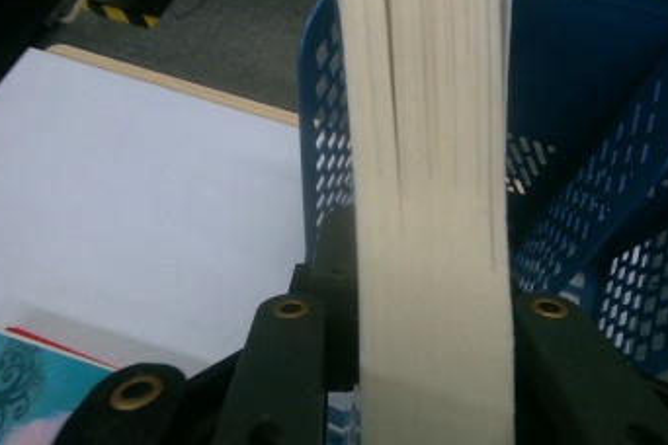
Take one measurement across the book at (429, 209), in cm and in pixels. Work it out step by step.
Physical span: about 2.4 cm
Endpoints: (356, 210), (505, 208)
Apparent span = sqrt((505 - 356)^2 + (210 - 208)^2) = 149 px
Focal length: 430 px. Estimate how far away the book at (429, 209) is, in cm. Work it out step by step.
Depth = focal length * physical span / apparent span = 430 * 2.4 / 149 = 6.9 cm
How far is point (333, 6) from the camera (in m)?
0.206
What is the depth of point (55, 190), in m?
0.488
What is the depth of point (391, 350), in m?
0.068
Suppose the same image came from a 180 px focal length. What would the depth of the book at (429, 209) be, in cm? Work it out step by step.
Depth = focal length * physical span / apparent span = 180 * 2.4 / 149 = 2.9 cm
